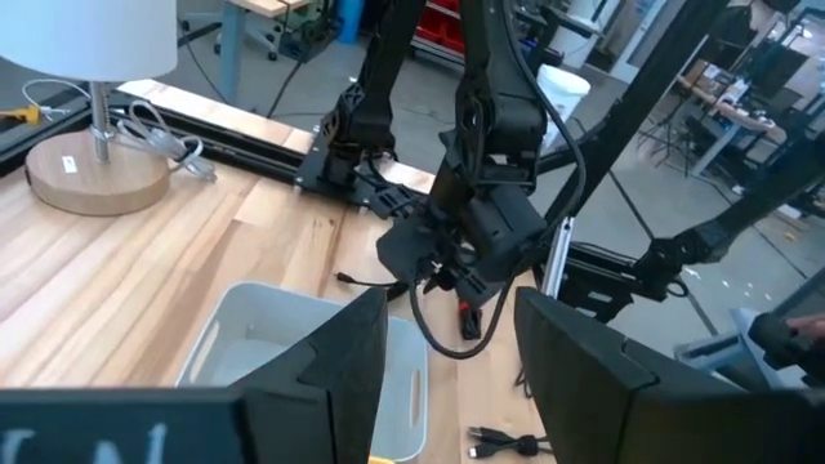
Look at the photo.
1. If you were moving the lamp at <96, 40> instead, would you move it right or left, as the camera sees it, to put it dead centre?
right
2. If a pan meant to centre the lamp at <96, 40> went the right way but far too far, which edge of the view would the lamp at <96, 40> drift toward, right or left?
right
